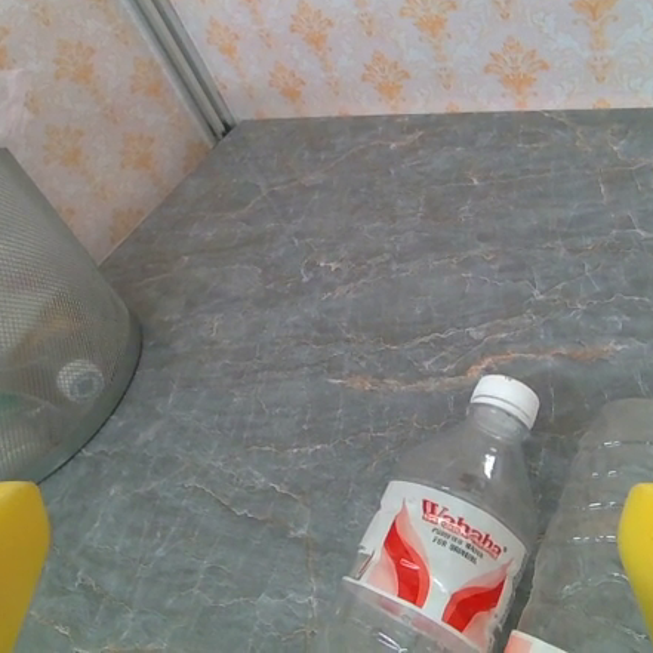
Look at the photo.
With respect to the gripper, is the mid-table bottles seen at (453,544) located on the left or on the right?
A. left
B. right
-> B. right
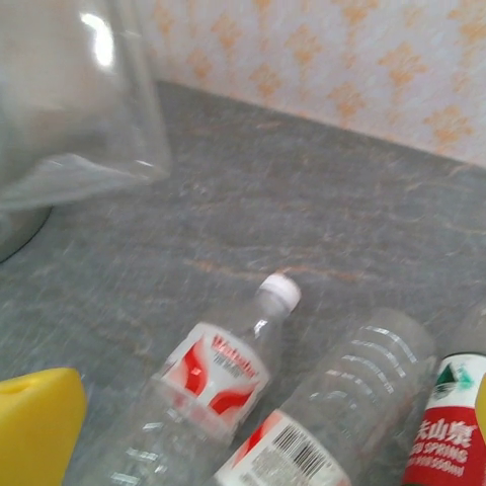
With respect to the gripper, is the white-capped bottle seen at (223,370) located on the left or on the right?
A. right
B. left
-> B. left
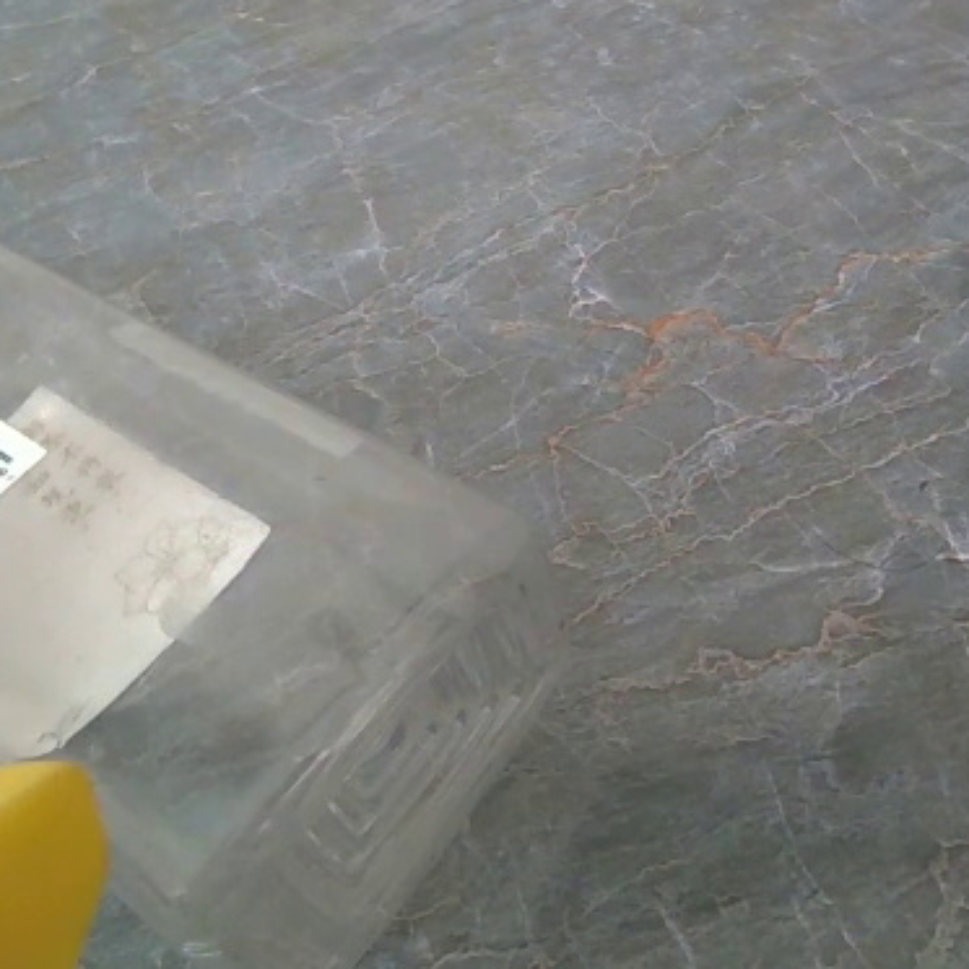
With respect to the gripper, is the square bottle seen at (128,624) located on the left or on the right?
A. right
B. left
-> B. left
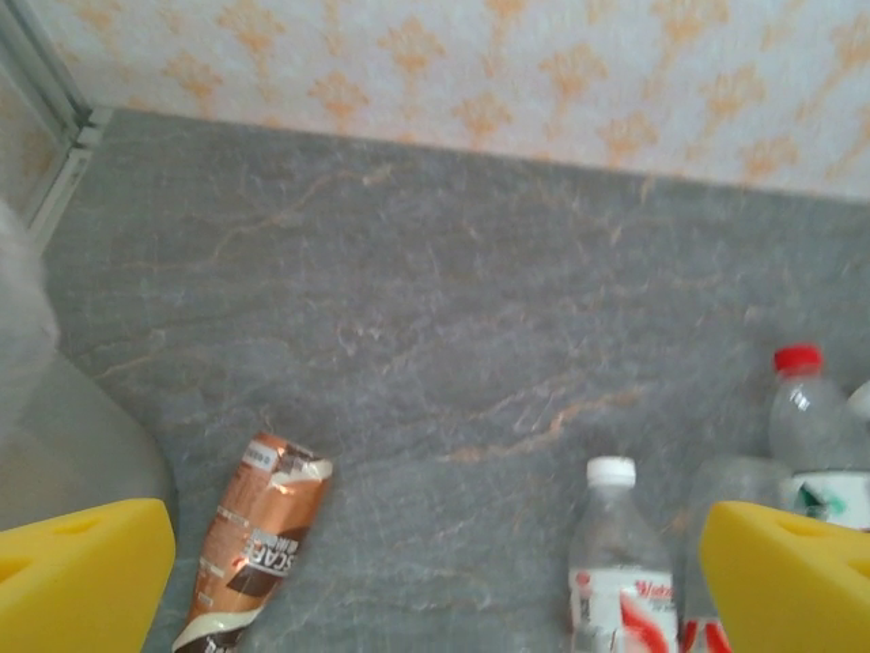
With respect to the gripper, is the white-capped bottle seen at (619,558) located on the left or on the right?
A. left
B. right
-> B. right
